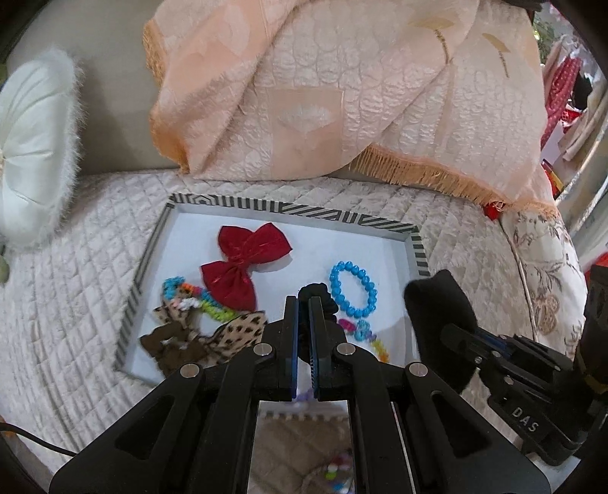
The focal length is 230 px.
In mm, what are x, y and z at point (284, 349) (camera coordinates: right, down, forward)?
(-6, 36, 79)

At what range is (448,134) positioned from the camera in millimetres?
271

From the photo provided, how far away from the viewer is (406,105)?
0.779ft

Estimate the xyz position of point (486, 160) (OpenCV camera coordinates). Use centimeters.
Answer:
(33.9, -16.1, 30.5)

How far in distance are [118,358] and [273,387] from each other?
206 millimetres

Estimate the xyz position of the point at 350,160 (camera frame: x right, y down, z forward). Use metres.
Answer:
(0.070, -0.125, 0.308)

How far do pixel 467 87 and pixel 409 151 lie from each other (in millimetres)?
151

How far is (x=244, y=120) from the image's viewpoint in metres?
0.284

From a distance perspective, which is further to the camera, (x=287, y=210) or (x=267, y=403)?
(x=287, y=210)

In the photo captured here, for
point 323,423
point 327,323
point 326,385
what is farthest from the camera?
point 323,423

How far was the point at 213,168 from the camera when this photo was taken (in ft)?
1.074

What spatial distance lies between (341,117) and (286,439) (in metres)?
0.369

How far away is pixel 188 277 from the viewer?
24.6 centimetres

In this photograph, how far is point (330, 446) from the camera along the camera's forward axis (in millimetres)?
172

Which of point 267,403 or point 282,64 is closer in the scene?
point 267,403

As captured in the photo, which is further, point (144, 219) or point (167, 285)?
point (144, 219)

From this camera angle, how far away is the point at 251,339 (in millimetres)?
192

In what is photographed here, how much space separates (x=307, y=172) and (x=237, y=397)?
0.319 m

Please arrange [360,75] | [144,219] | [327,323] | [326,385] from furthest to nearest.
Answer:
[144,219]
[360,75]
[327,323]
[326,385]

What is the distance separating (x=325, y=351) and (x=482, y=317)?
32.7 cm

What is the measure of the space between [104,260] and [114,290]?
0.057 m

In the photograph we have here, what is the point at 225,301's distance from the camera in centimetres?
21.7

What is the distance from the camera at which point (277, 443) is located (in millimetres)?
170
